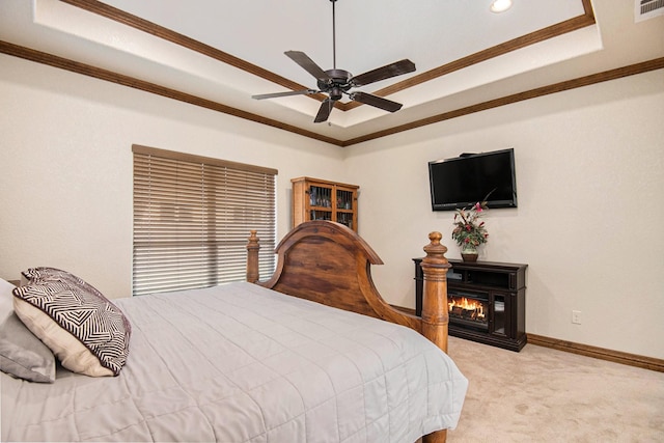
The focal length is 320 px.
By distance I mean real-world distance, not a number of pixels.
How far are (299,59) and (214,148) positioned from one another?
204cm

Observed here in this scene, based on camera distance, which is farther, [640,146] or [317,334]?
[640,146]

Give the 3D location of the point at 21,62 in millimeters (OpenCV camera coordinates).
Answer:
(-2555, -1305, 2596)

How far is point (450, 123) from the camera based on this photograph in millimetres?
4074

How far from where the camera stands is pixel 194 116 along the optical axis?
3559 mm

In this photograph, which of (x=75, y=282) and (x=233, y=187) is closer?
(x=75, y=282)

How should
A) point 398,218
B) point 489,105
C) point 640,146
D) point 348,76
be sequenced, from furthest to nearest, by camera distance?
point 398,218
point 489,105
point 640,146
point 348,76

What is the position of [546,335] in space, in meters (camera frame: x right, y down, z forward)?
(2.23, 1.19, 3.29)

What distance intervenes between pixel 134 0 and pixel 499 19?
2890 mm

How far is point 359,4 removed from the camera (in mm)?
2451

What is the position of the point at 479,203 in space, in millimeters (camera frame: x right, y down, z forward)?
(1719, -205, 3670)

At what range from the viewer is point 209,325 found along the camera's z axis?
167 cm

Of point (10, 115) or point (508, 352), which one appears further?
point (508, 352)

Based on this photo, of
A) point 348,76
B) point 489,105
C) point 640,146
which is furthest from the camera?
point 489,105

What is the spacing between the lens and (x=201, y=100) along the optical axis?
3.57 meters

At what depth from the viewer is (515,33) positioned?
2.83 m

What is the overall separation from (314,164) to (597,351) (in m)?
3.95

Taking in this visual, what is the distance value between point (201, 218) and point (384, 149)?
278 centimetres

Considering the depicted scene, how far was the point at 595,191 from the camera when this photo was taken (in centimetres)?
305

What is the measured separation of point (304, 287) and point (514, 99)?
3.13 meters

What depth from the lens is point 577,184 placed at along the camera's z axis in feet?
10.3

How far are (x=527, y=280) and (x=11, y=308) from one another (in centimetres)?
402

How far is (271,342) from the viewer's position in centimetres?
139
